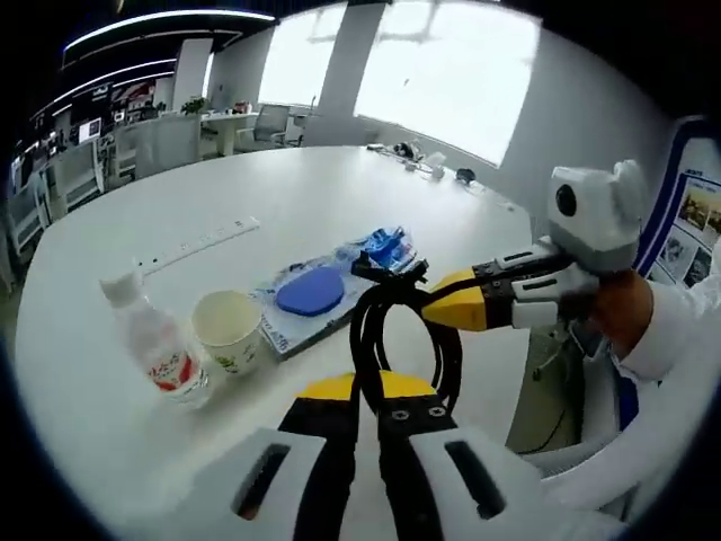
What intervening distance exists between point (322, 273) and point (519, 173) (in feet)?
6.974

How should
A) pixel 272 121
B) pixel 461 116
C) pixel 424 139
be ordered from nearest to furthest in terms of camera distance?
1. pixel 461 116
2. pixel 424 139
3. pixel 272 121

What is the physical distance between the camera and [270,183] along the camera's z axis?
0.640m

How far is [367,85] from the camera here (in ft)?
7.046

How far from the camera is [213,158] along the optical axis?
3.009 m

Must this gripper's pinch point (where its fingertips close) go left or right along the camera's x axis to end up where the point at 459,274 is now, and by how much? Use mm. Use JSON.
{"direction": "right", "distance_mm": 76}

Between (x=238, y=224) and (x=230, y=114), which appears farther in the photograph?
(x=230, y=114)

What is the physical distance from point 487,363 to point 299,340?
0.281m

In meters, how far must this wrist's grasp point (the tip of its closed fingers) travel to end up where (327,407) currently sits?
0.053

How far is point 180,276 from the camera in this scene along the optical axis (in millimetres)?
297

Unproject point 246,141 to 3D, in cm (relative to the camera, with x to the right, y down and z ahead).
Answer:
(-155.7, -161.4, 243.0)

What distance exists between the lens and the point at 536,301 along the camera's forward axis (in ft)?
0.397

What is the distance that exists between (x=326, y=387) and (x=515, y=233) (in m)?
1.021

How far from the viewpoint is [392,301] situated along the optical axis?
16.2cm

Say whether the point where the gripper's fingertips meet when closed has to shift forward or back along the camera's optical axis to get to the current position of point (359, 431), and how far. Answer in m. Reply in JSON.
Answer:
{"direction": "forward", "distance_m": 0.087}

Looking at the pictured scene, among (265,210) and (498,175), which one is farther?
(498,175)

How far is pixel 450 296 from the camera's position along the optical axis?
0.158m

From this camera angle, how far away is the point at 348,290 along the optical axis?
0.357 metres

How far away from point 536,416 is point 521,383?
1257 millimetres

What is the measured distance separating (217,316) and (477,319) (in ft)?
0.784

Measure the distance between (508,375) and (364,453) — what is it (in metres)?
0.255

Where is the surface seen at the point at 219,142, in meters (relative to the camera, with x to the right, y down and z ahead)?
(-2.358, -1.983, 2.826)

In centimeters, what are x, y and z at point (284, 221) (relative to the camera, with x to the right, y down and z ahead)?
(-18.3, -10.1, 49.0)

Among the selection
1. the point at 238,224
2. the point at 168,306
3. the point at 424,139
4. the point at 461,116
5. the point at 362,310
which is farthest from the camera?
the point at 424,139

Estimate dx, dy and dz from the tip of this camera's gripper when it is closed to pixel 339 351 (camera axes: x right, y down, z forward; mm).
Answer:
(-33, 55, 163)

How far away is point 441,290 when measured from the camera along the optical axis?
0.572ft
